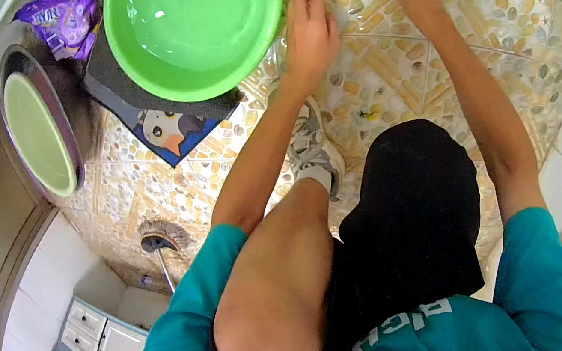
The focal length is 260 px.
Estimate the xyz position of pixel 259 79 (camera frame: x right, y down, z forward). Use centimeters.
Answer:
(-4.9, -19.7, 52.2)

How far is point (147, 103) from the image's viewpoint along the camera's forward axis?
0.584m

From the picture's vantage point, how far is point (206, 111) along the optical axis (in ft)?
1.923

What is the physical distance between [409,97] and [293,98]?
0.277 metres

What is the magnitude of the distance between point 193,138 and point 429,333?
2.098 feet

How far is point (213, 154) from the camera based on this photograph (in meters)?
0.682

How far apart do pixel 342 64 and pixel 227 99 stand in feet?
0.862

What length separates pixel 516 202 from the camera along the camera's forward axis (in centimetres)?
19.6

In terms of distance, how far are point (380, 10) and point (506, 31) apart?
274 millimetres

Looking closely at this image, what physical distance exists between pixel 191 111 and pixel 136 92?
0.540 ft

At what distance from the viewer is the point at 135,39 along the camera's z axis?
0.408 m

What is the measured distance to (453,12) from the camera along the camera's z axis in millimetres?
335

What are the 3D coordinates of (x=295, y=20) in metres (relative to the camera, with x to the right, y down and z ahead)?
(0.013, -0.228, 0.341)

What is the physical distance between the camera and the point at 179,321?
0.220 metres

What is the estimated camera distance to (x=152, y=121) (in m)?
0.624

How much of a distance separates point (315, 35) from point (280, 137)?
157 millimetres

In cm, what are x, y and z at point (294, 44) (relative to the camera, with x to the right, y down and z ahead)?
(1.4, -19.4, 35.6)

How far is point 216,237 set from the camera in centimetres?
31.1
